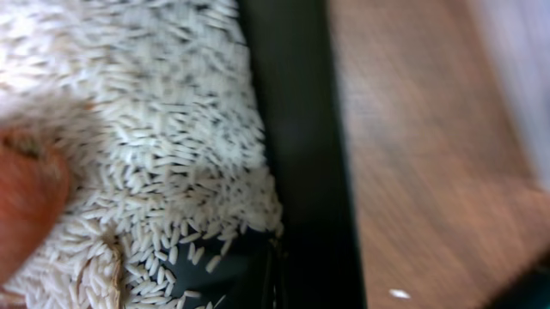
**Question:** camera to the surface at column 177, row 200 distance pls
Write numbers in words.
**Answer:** ten centimetres

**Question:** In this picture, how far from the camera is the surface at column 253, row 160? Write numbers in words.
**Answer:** ten centimetres

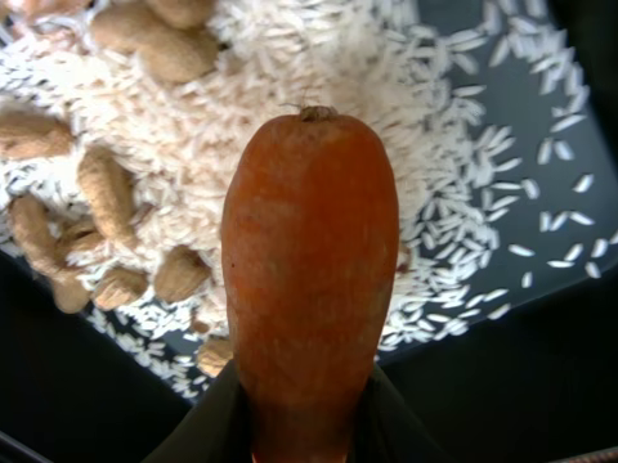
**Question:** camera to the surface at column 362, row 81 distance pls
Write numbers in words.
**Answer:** nine centimetres

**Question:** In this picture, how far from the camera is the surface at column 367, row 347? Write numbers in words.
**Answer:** seven centimetres

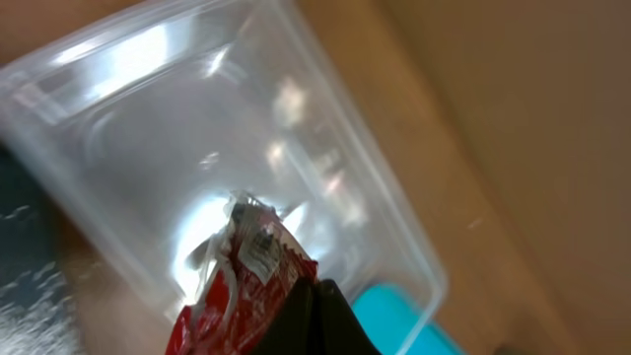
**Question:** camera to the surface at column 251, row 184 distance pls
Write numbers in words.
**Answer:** thirty-two centimetres

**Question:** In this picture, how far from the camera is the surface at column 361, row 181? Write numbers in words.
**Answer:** thirty-nine centimetres

